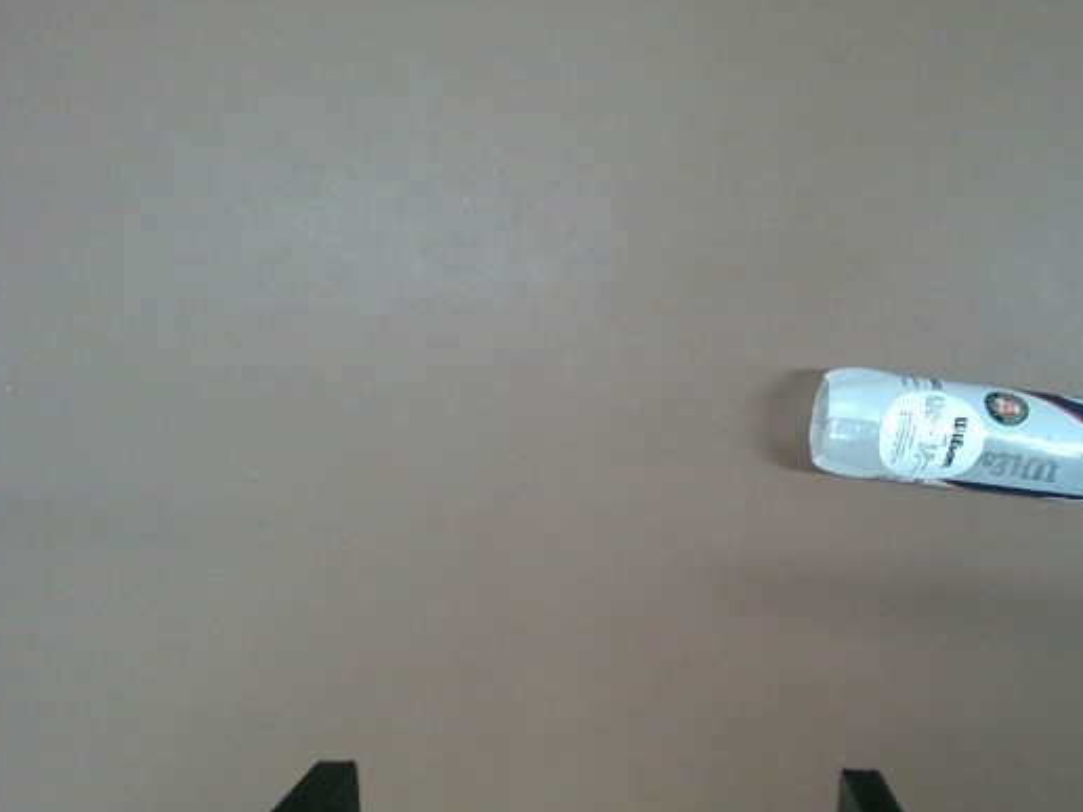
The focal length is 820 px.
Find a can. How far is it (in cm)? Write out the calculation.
Location: (893, 426)
Edges: (974, 489), (986, 387)
Size in pixels = sqrt((986 - 974)**2 + (489 - 387)**2) = 103 px
Real size ~ 6.9 cm
Depth = focal length * real size / size in pixels = 820 * 6.9 / 103 = 54.9 cm
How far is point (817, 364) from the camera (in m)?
0.602
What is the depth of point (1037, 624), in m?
0.638
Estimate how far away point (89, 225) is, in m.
0.596
